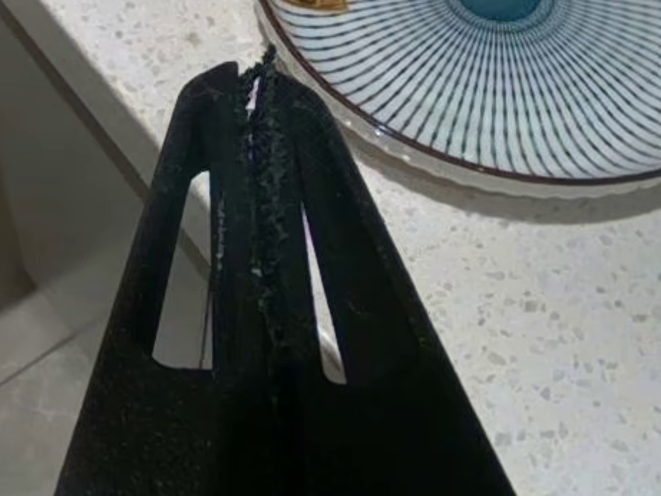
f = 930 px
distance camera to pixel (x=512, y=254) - 31 centimeters
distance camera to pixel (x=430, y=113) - 31 centimeters
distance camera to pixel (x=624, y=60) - 33 centimeters
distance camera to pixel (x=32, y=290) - 115 centimeters
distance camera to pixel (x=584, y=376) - 30 centimeters
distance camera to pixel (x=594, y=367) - 30 centimeters
